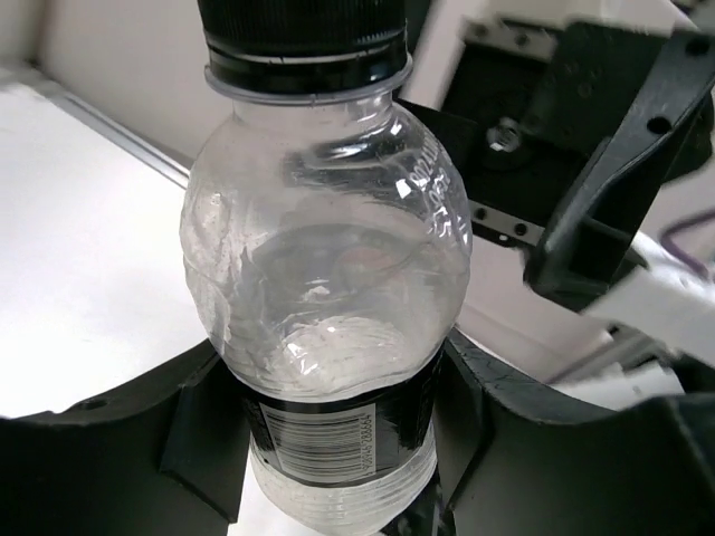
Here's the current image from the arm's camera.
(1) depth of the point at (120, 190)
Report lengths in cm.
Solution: 59.7
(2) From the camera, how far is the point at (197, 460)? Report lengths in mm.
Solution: 87
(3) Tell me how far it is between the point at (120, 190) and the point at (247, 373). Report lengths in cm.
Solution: 61.2
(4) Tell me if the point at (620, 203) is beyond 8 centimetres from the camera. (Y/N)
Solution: Y
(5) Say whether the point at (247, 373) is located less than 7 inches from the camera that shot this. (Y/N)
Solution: Y
